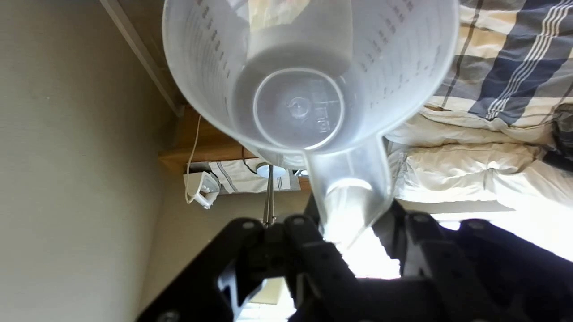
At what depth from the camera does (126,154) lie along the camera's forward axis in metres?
1.401

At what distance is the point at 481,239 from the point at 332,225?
0.057m

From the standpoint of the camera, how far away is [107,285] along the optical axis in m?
1.327

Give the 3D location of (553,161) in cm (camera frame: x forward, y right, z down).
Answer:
(113.4, 91.5, -0.6)

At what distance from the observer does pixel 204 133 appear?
1.585 meters

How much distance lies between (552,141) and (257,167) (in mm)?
1101

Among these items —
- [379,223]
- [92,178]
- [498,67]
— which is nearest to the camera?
[379,223]

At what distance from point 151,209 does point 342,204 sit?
166.9 centimetres

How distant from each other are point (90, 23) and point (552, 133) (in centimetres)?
169.2

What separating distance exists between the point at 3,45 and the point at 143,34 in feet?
2.610

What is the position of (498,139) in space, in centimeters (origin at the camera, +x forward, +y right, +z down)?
(118.5, 75.6, -8.6)

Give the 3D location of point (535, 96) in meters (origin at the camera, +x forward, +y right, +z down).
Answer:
(0.979, 0.734, -0.200)

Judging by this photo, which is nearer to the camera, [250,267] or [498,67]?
[250,267]

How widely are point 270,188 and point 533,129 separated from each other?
1016 millimetres

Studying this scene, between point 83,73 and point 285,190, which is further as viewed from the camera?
point 285,190

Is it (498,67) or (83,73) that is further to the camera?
(83,73)

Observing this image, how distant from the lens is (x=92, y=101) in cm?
118.2

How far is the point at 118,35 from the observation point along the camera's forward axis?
4.510 ft

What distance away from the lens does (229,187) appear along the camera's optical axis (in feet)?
5.020

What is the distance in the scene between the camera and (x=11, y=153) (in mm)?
885

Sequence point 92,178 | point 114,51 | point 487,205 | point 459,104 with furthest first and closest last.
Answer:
point 487,205, point 114,51, point 92,178, point 459,104

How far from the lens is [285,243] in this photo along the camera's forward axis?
4.80 inches

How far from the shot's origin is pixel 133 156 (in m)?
1.450
